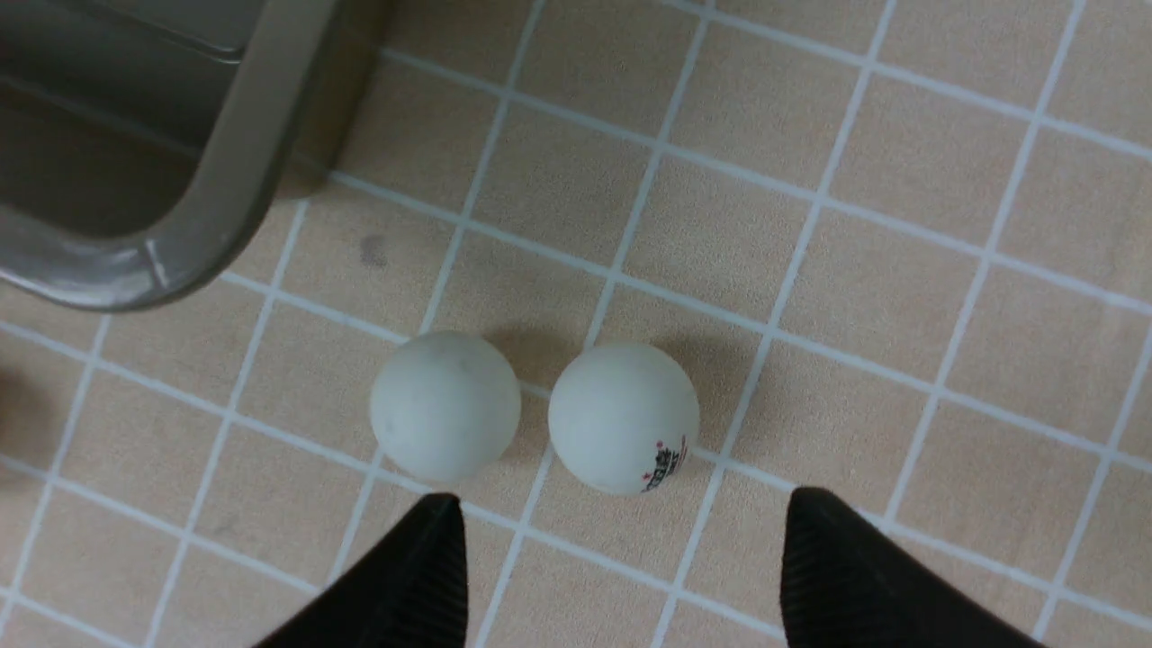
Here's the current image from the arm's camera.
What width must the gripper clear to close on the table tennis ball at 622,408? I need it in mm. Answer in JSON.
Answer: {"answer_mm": 38}
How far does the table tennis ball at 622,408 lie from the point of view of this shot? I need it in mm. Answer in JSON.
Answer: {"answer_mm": 198}
